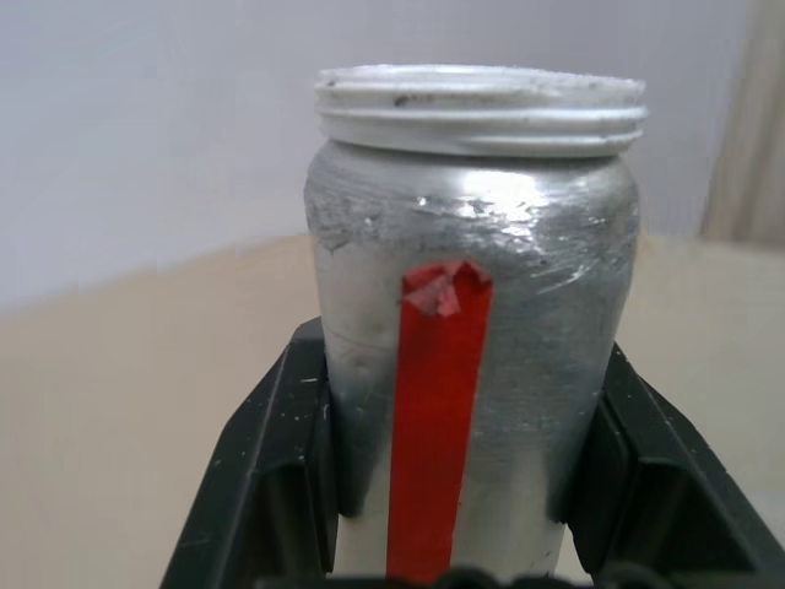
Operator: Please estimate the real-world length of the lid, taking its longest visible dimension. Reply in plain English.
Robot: In the real world, the longest dimension of the lid is about 41 mm.
